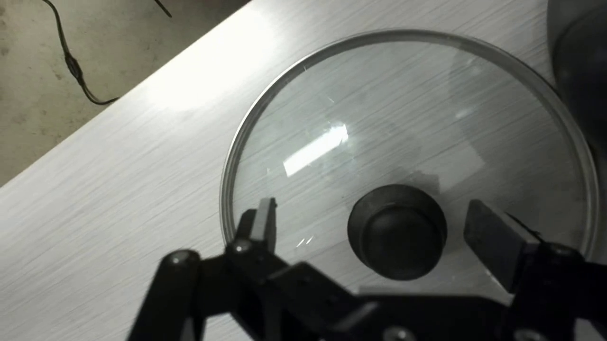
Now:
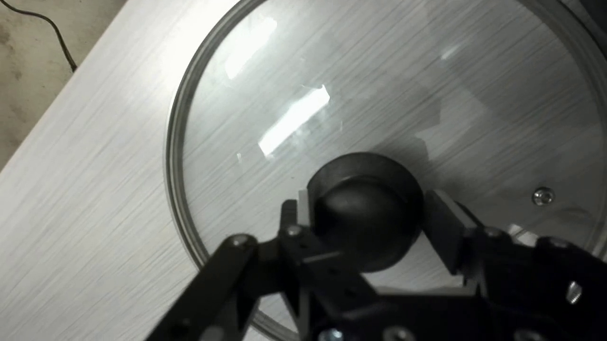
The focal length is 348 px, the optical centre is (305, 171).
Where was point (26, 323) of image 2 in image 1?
[32, 299]
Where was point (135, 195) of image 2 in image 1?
[177, 192]
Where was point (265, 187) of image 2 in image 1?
[298, 201]
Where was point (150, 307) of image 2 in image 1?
hidden
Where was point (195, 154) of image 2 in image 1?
[242, 165]
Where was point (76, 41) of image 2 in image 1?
[74, 29]
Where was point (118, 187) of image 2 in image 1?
[163, 183]
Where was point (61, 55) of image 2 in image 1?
[56, 39]
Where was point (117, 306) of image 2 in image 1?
[132, 292]
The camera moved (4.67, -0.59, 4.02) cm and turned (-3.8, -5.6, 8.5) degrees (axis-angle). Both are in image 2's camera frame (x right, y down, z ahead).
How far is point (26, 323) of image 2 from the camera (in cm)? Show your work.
Same point in image 1: (32, 299)
Lens distortion: small
With the camera's turn undone = (32, 299) rotated by (3.8, 5.6, -8.5) degrees = (106, 299)
Parallax in x = 106 - 26 = 80 px
Pixels from centre = 106 - 305 = -199 px
Depth = (focal length * move right - pixels from centre * move ahead) / parallax = (348 * 4.67 - (-199) * 4.02) / 80 = (1625.16 - (-799.98)) / 80 = 2425.14 / 80 = 30.3 cm
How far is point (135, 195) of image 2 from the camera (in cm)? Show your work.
Same point in image 1: (177, 192)
Lens distortion: small
With the camera's turn undone = (177, 192) rotated by (3.8, 5.6, -8.5) degrees = (217, 184)
Parallax in x = 217 - 135 = 82 px
Pixels from centre = 217 - 305 = -88 px
Depth = (focal length * move right - pixels from centre * move ahead) / parallax = (348 * 4.67 - (-88) * 4.02) / 82 = (1625.16 - (-353.76)) / 82 = 1978.92 / 82 = 24.1 cm
